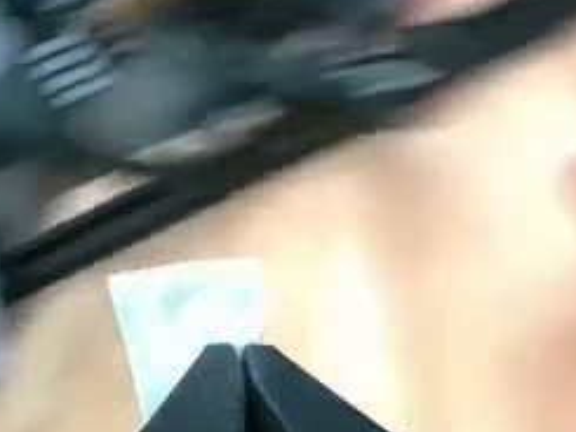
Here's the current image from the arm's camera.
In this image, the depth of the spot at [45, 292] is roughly 73 cm.
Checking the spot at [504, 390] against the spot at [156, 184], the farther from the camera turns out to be the spot at [156, 184].
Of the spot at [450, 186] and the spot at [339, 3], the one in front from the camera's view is the spot at [339, 3].
